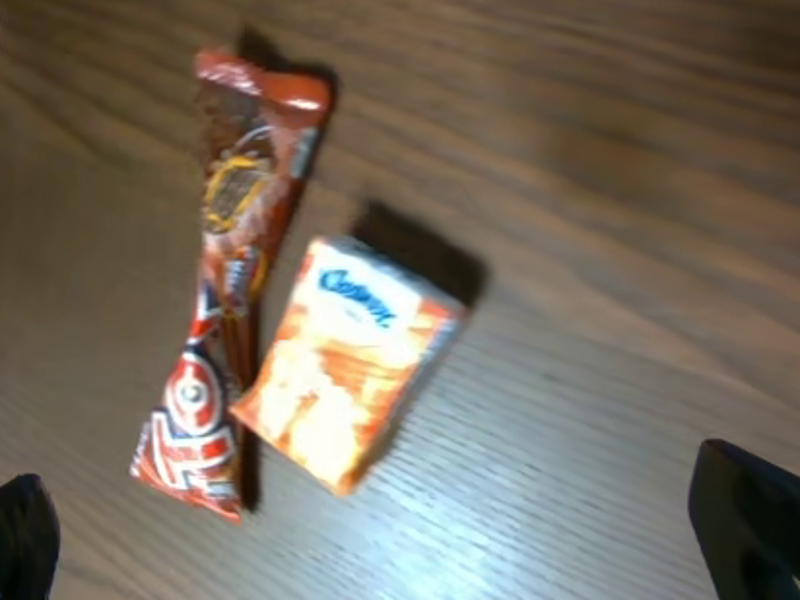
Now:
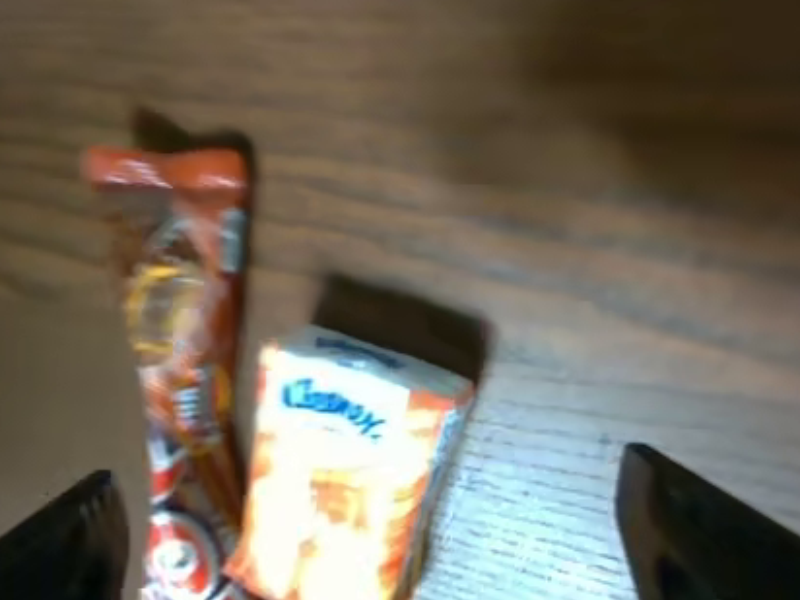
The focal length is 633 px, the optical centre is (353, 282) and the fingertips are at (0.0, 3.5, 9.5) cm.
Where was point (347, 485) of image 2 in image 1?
[352, 357]
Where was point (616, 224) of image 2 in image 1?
[609, 214]
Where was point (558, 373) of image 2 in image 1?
[531, 318]
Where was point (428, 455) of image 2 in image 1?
[419, 350]
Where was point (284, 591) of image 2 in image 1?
[278, 432]
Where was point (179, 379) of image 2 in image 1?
[233, 251]
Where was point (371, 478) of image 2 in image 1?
[373, 356]
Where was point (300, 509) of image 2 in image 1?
[310, 369]
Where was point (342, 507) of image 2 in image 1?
[344, 374]
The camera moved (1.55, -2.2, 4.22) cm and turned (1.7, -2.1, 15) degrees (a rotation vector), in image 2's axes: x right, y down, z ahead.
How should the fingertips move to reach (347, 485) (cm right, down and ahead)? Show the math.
Same point in image 1: (352, 357)
Lens distortion: small
With the camera's turn undone = (352, 357) rotated by (-1.7, 2.1, -15) degrees = (397, 371)
Parallax in y = 371 - 485 = -114 px
Pixels from centre = 371 - 282 = 89 px
Depth = (focal length · move down - pixels from centre · move ahead) / parallax = (633 · (-2.2) - 89 · 4.22) / (-114) = (-1392.6 - 375.58) / (-114) = -1768.18 / (-114) = 15.5 cm
Right of the camera = (x - centre x) · depth / focal length = (347 - 353) · 15.5 / 633 = -0.1 cm
Down from the camera = (y - centre y) · depth / focal length = (485 - 282) · 15.5 / 633 = 5.0 cm
Offset = (right, down, depth) - fingertips = (-0.1, 5.0, 15.5) - (0.0, 3.5, 9.5) = (-0.1, 1.5, 6.0) cm
Is that point where the fingertips would close? no
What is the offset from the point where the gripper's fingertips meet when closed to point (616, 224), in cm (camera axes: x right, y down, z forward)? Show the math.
Same point in image 1: (609, 214)
Lens distortion: small
With the camera's turn undone = (609, 214) rotated by (-1.7, 2.1, -15) degrees = (611, 164)
Parallax in y = 164 - 224 = -60 px
Pixels from centre = 164 - 282 = -118 px
Depth = (focal length · move down - pixels from centre · move ahead) / parallax = (633 · (-2.2) - (-118) · 4.22) / (-60) = (-1392.6 - (-497.96)) / (-60) = -894.64 / (-60) = 14.9 cm
Right of the camera = (x - centre x) · depth / focal length = (616 - 353) · 14.9 / 633 = 6.2 cm
Down from the camera = (y - centre y) · depth / focal length = (224 - 282) · 14.9 / 633 = -1.4 cm
Offset = (right, down, depth) - fingertips = (6.2, -1.4, 14.9) - (0.0, 3.5, 9.5) = (6.2, -4.9, 5.4) cm
Is that point where the fingertips would close? no
